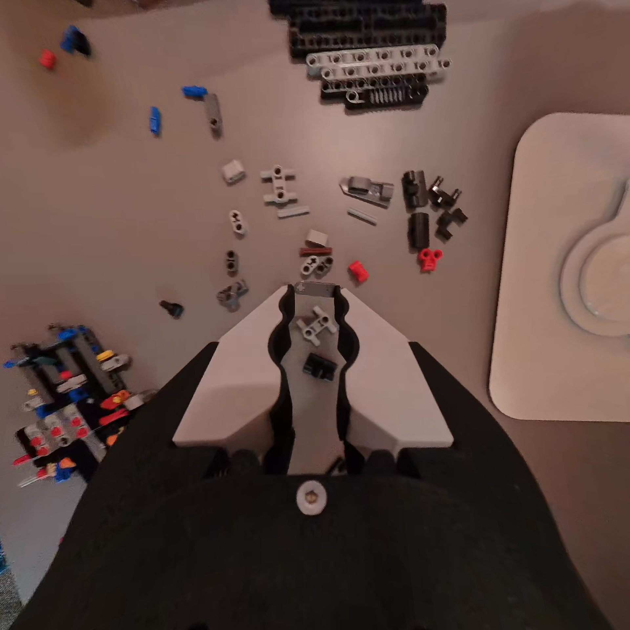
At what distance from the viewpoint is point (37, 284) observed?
0.642ft

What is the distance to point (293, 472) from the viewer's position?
0.718 feet

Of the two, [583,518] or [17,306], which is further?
[583,518]

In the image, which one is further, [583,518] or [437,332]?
[583,518]

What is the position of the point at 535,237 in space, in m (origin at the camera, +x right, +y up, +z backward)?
(0.163, 0.058, -0.196)

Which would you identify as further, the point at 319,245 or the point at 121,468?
the point at 319,245

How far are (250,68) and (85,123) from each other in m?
0.121

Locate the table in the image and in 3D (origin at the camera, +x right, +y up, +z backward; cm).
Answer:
(102, 204), at (-15.3, 7.9, -19.0)

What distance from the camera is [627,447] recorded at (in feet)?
0.726

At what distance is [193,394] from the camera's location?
0.242 ft

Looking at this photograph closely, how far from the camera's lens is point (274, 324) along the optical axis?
0.102 meters

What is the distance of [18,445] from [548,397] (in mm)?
424

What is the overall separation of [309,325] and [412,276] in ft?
0.286

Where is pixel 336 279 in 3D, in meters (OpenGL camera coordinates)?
(0.017, 0.027, -0.201)

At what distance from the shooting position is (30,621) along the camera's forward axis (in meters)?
0.039

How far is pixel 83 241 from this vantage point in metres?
0.193

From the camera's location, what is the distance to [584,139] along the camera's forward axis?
0.616 ft

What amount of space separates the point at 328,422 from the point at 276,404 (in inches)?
6.22
